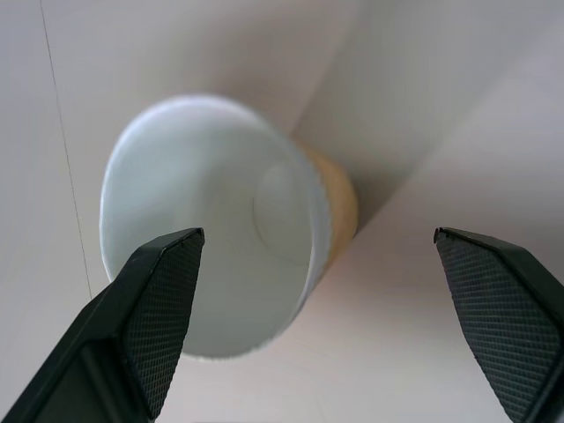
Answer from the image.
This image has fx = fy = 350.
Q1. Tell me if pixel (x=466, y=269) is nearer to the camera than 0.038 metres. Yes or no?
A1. No.

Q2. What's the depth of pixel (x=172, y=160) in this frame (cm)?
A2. Approximately 11.7 centimetres.

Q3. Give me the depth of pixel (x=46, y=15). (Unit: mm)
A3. Approximately 250 millimetres.

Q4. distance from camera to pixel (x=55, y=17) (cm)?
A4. Approximately 24.6 centimetres.

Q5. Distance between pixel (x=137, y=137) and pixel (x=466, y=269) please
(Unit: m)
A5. Approximately 0.098 metres.

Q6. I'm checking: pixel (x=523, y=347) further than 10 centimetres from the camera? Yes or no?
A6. No.

